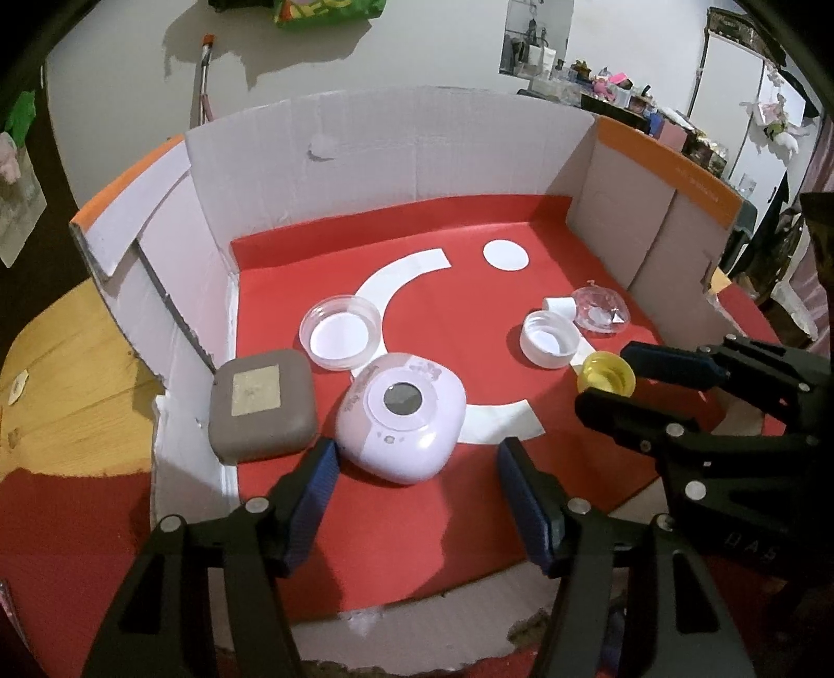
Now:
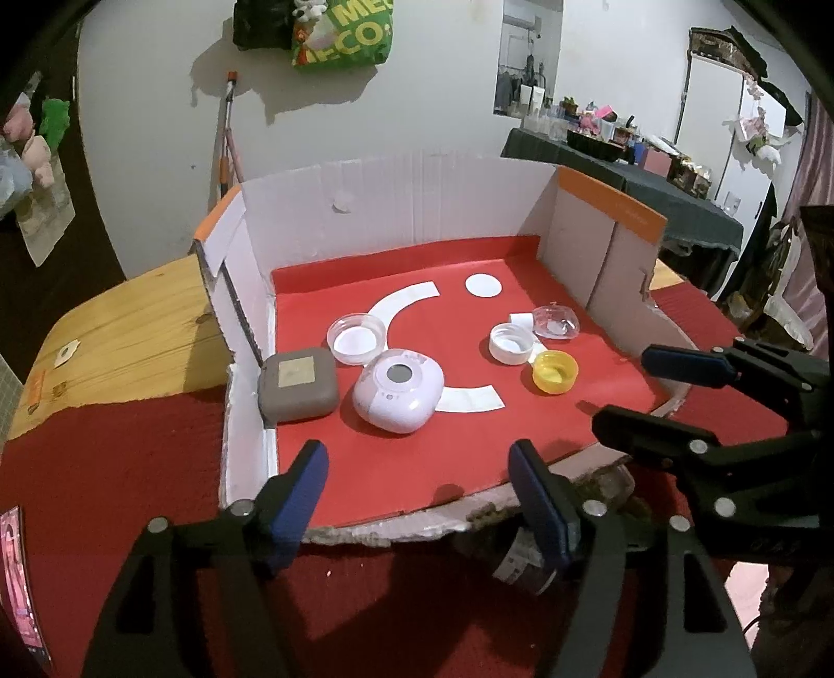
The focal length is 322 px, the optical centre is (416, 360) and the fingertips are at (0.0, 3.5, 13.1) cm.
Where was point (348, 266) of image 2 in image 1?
[332, 230]
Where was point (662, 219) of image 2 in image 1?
[735, 197]
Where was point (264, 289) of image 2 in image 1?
[223, 265]
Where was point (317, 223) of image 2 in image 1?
[288, 176]
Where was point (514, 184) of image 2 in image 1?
[543, 133]
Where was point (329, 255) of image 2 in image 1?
[305, 216]
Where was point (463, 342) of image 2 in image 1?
[486, 336]
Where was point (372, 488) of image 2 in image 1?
[371, 562]
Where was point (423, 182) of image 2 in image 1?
[428, 122]
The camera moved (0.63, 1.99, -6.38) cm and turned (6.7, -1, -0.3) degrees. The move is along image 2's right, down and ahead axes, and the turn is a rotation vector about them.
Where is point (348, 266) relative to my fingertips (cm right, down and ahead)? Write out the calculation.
Match in image 1: (332, 230)
Lens distortion: small
Without the rotation = (332, 230) rotated by (-6.7, 1, 0.3) degrees = (342, 272)
Disparity in x = 342 − 348 = -6 px, too small to triangulate
Estimated depth ≈ 27.1 cm
Right of the camera ≈ -6.0 cm
Down from the camera ≈ -8.3 cm
From the fingertips = (right, down, depth) − fingertips = (-6.0, -8.3, 27.1) − (0.0, 3.5, 13.1) = (-6.0, -11.8, 14.0) cm
Would closing now pinch that exact spot? no
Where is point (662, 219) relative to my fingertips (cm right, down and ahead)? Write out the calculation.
Match in image 1: (735, 197)
Lens distortion: too large to triangulate
Estimated depth ≈ 15.9 cm
Right of the camera ≈ 17.2 cm
Down from the camera ≈ -9.9 cm
From the fingertips = (right, down, depth) − fingertips = (17.2, -9.9, 15.9) − (0.0, 3.5, 13.1) = (17.2, -13.4, 2.8) cm
Would closing now pinch that exact spot? no
